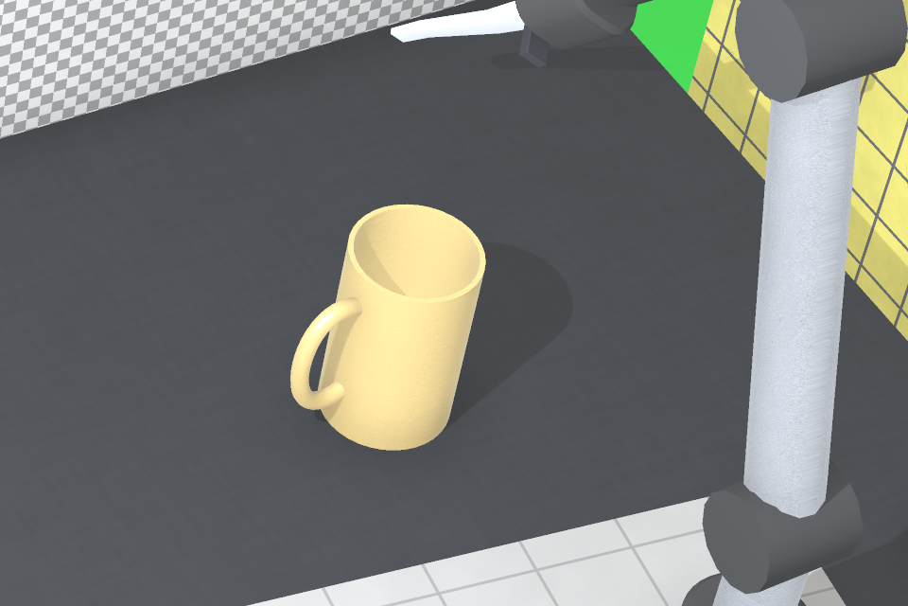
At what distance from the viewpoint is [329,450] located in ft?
7.212

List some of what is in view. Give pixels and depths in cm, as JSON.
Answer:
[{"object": "mug", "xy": [394, 329], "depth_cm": 214.1}]

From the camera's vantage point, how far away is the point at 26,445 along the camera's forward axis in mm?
2164

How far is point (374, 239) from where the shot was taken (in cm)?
218.2

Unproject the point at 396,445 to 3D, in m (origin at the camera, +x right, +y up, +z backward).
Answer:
(-0.031, -0.078, -2.203)

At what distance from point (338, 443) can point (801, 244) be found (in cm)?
36.0

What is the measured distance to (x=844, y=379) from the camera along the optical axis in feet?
7.559

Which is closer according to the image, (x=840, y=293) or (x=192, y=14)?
(x=840, y=293)

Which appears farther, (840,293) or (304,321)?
(304,321)

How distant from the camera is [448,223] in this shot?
217.7 cm

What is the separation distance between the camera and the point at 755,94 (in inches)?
104.44

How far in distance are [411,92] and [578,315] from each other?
0.652 ft

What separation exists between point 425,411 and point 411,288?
7.2 cm

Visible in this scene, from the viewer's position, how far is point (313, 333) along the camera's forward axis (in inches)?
84.00

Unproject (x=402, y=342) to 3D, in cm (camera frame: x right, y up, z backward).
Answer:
(-2.7, -2.1, -214.7)

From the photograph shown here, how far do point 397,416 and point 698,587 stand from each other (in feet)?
0.632

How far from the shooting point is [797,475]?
79.49 inches

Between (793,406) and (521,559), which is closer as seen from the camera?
(793,406)
